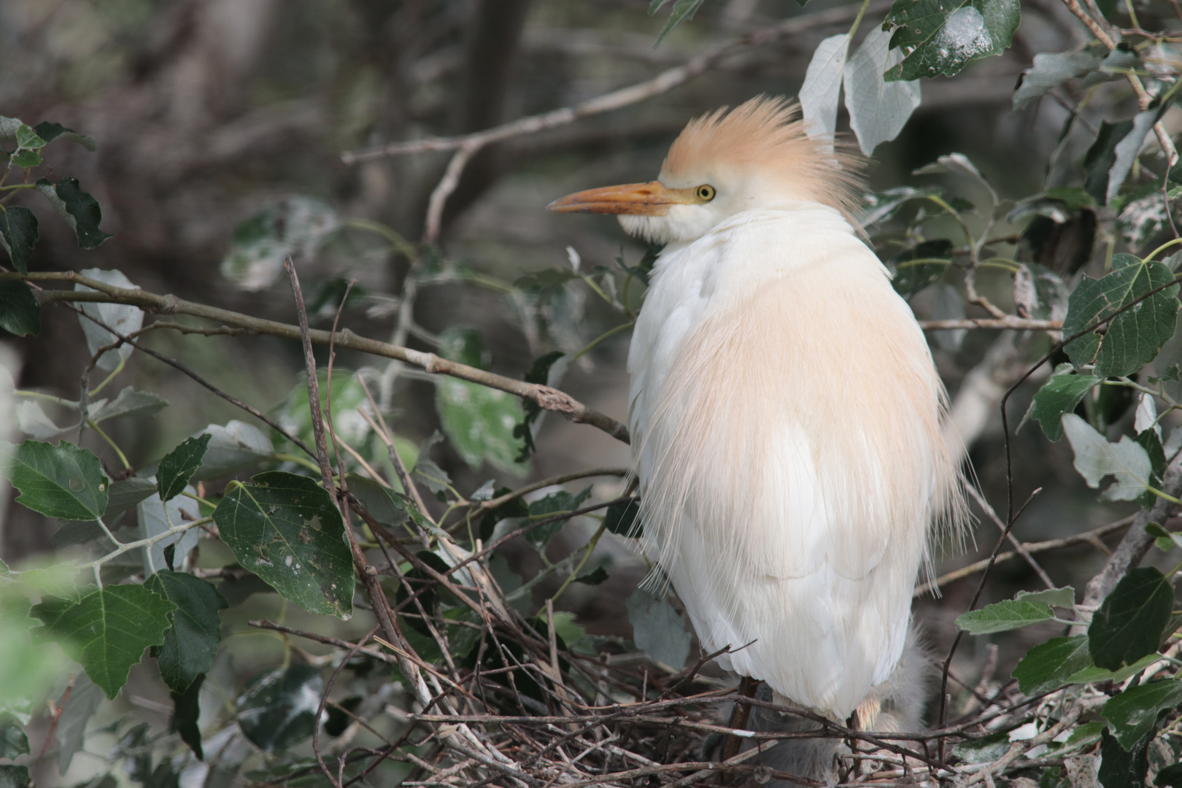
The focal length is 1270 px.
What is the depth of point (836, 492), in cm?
71.4
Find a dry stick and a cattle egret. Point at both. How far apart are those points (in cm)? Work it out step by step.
Dry stick: pixel (322, 337), depth ≈ 72.3 cm
Cattle egret: pixel (781, 410), depth ≈ 73.9 cm
Difference in the image plane ≈ 26.6 cm
Depth difference = 73.9 - 72.3 = 1.6 cm
Distance = √(difference in the image plane² + depth difference²) = √(26.6² + 1.6²) = 26.6 cm
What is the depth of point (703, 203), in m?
0.902
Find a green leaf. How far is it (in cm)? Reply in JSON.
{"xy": [291, 540], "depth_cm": 65.8}
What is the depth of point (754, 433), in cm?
73.5
